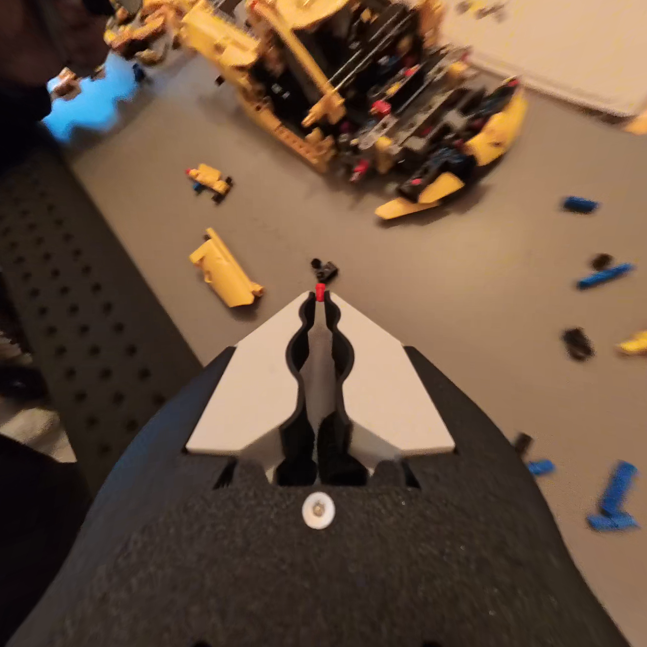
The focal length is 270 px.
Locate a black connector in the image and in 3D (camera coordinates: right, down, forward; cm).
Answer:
[324,270], at (0.0, -3.5, 17.8)

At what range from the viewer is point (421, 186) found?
0.161 meters

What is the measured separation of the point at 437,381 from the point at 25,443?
0.294 m

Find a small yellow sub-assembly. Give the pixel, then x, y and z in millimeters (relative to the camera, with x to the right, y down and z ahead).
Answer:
(210, 182), at (-92, -115, 220)

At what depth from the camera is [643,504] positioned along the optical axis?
12.2cm

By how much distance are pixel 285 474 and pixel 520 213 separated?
0.688ft

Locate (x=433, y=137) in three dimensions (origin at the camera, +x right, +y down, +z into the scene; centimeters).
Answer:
(6.4, -10.9, 15.9)

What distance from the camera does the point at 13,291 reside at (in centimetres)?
22.6

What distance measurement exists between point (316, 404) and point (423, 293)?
0.311 feet

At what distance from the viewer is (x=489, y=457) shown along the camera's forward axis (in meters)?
0.062

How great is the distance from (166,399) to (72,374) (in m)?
0.082

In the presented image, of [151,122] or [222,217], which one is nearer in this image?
[222,217]

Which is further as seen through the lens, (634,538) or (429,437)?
(634,538)

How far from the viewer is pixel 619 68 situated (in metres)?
0.168

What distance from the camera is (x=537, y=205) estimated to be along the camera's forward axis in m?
0.162

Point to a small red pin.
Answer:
(319, 291)

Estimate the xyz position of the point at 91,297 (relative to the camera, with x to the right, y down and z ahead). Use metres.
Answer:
(-0.175, -0.020, 0.204)

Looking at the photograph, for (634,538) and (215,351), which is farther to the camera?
(215,351)

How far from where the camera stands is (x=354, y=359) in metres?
0.090

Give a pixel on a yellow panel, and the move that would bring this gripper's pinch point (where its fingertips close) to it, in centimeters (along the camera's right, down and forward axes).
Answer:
(224, 271), offset (-6.8, -2.1, 3.5)

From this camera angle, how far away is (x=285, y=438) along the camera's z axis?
7.0cm
